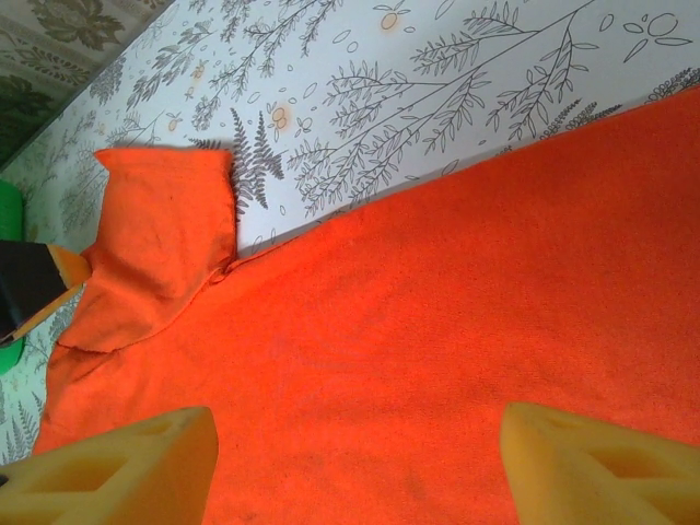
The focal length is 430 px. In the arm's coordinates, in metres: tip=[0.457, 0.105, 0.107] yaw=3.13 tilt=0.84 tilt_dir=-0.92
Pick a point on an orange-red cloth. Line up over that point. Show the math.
Orange-red cloth: pixel (358, 354)
Where the gripper would land: (485, 387)
Offset right in the picture ~ -0.058 m
Offset up in the picture ~ 0.012 m
Picture right, in the arm's axes = (cos(yaw), sin(yaw)) = (cos(3.13), sin(3.13)) = (-1.000, 0.012)
Picture up, in the arm's axes = (-sin(yaw), cos(yaw)) = (-0.012, -1.000)
Move = offset right * picture right + offset up * picture up = -0.058 * (-1.000, 0.012) + 0.012 * (-0.012, -1.000) = (0.058, -0.013) m
New position = tip + move = (0.457, 0.105) + (0.058, -0.013) = (0.515, 0.092) m
Length of the move = sqrt(0.058**2 + (-0.013)**2) = 0.059 m
Lined up before the move (within 0.02 m)? 0.059 >= 0.02, so no
